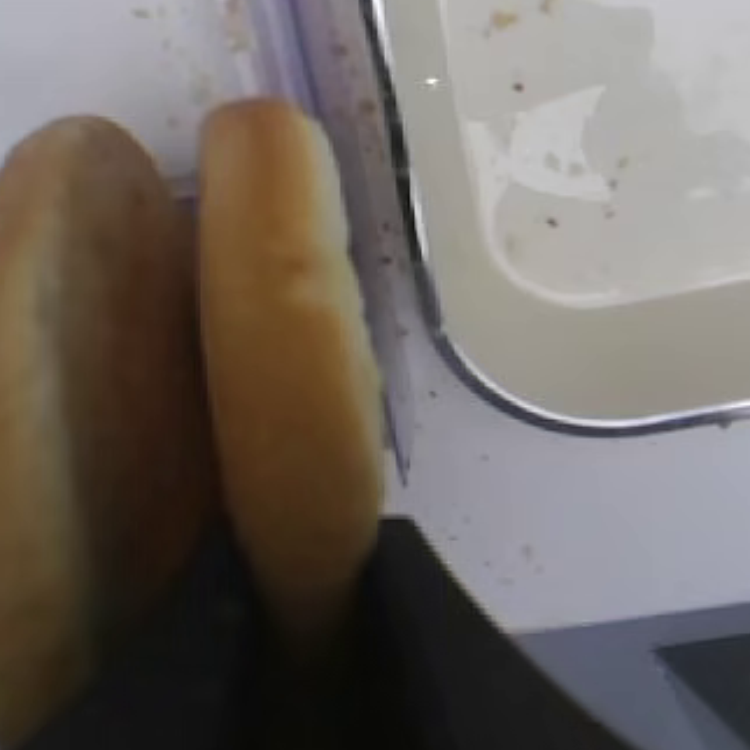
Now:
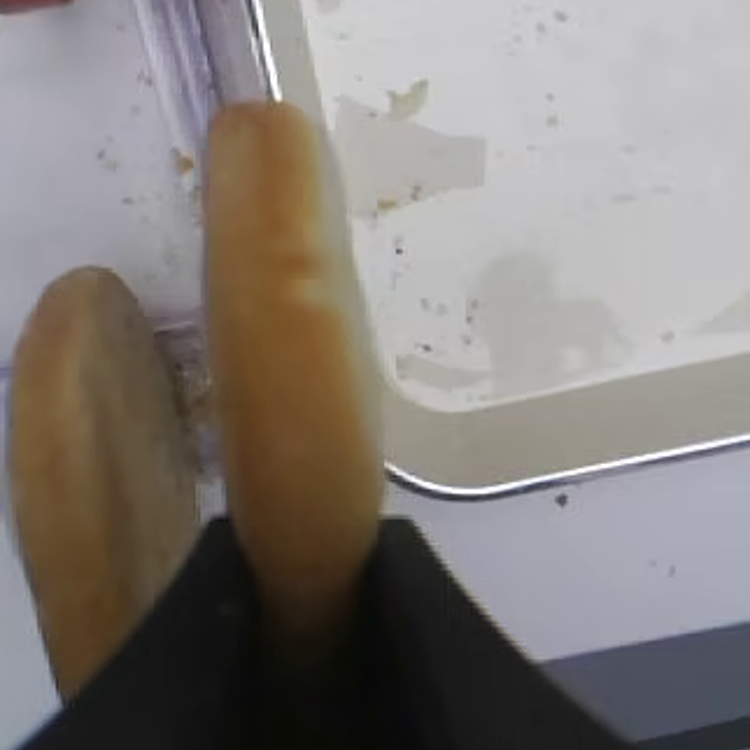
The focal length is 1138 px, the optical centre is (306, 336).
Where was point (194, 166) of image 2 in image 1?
out of view
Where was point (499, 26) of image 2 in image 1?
out of view
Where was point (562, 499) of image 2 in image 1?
[726, 428]
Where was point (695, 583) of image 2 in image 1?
out of view
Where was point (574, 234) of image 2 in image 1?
out of view
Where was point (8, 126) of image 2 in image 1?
out of view
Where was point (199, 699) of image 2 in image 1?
on the gripper
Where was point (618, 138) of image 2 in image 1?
out of view
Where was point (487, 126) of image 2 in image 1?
out of view
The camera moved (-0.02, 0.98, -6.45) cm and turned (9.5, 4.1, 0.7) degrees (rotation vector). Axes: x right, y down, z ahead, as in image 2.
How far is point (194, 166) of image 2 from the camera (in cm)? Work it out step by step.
Match in image 1: out of view, so can't triangulate
Depth by eye ≈ 24.1 cm
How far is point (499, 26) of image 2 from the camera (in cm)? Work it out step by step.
Match in image 1: out of view, so can't triangulate
Depth by eye ≈ 23.2 cm
